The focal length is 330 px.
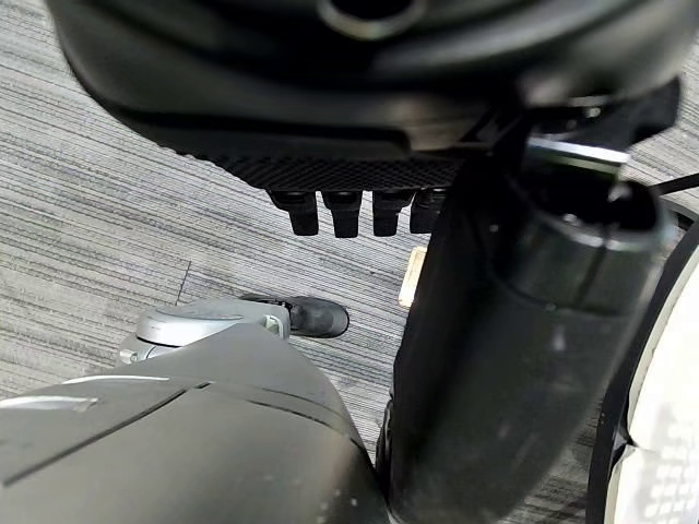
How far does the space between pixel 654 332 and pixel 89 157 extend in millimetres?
772

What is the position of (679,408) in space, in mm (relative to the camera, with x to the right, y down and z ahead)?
(243, 106, 256)

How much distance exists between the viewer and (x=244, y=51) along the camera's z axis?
42 millimetres

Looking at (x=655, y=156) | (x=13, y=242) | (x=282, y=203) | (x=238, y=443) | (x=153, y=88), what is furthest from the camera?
(x=655, y=156)

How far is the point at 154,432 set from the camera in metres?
0.071

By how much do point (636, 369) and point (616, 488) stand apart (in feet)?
0.315

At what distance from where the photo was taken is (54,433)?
6.5 centimetres

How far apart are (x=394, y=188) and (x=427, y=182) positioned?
0.040ft

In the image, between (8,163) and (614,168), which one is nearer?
(614,168)

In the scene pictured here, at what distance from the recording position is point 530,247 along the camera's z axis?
0.042 metres

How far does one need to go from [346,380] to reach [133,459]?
0.542 meters

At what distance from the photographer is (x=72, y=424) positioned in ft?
0.228

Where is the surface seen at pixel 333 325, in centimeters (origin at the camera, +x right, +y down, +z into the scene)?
(-5.6, 9.0, 56.5)

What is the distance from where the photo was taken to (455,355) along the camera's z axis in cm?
5.3

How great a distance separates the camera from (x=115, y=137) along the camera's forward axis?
1.788 feet

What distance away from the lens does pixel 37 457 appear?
0.188ft

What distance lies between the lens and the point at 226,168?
74mm

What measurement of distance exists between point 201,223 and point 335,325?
0.933 ft

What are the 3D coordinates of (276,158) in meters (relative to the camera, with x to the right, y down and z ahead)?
(-0.018, -0.023, 0.067)

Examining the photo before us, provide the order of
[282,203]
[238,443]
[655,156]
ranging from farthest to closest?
1. [655,156]
2. [282,203]
3. [238,443]

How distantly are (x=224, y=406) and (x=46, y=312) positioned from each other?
644 mm

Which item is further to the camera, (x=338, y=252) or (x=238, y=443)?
(x=338, y=252)

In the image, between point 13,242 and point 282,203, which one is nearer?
point 282,203
